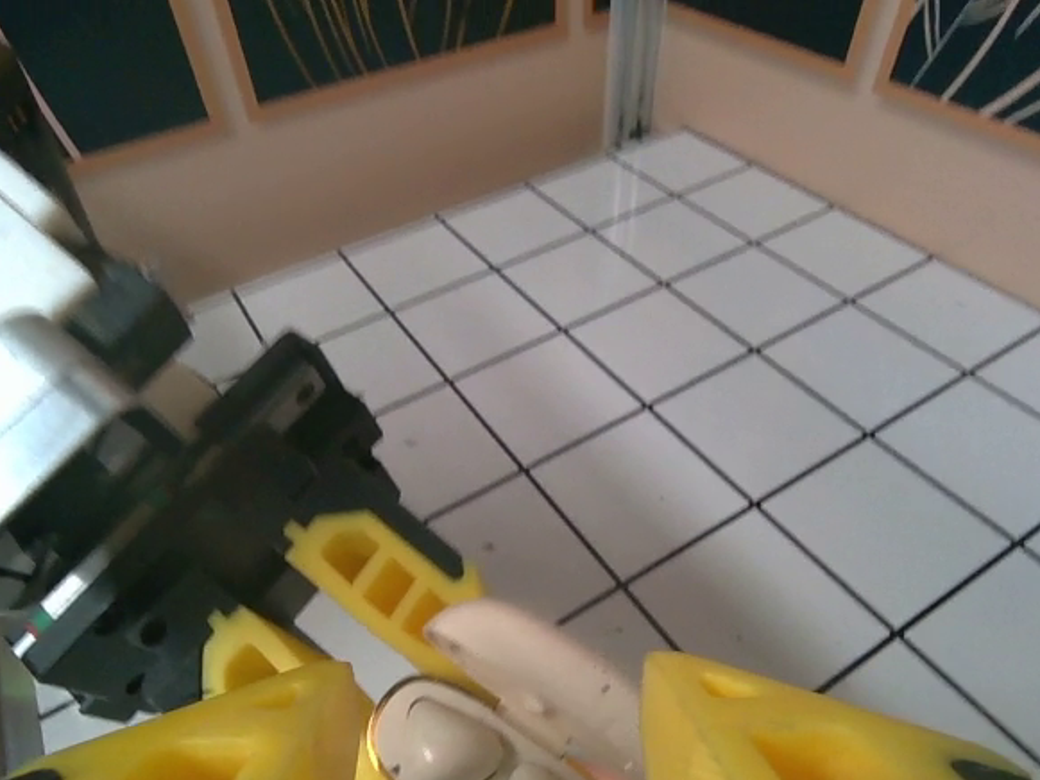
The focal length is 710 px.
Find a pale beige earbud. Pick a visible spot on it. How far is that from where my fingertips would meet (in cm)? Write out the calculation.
Where the fingertips would meet: pixel (496, 693), depth ≈ 9.3 cm
Pale beige earbud: pixel (455, 752), depth ≈ 12.8 cm
Ahead = object depth - fingertip depth = 12.8 - 9.3 = 3.5 cm
Right of the fingertips ≈ -0.7 cm
Down from the fingertips ≈ 2.3 cm
Distance = sqrt(ahead^2 + right^2 + down^2) = sqrt(3.5^2 + (-0.7)^2 + 2.3^2) = 4.2 cm
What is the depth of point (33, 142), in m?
0.170
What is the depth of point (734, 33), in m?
0.653
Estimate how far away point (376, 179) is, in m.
0.695
